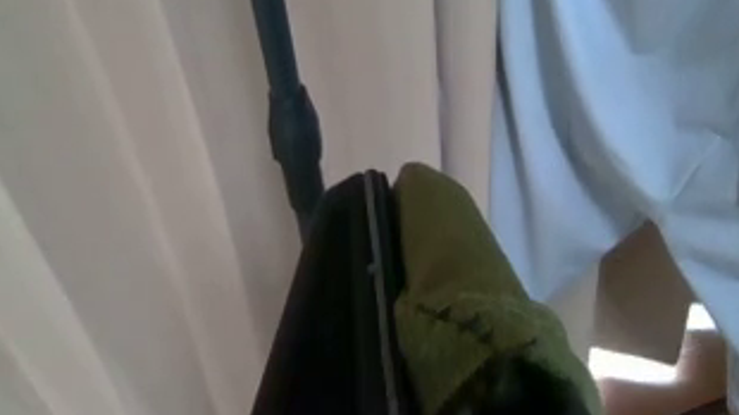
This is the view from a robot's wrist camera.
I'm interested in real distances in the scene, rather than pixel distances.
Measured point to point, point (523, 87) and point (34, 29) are 43.2cm apart.
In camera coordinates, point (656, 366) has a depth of 120.1cm.
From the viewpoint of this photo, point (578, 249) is 90.0cm away.
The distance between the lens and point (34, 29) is 61.1cm.
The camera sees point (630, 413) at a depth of 122.4cm.
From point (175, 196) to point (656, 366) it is 79.7cm.
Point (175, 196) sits 77.6cm from the camera.
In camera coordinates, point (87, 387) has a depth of 88.9cm.
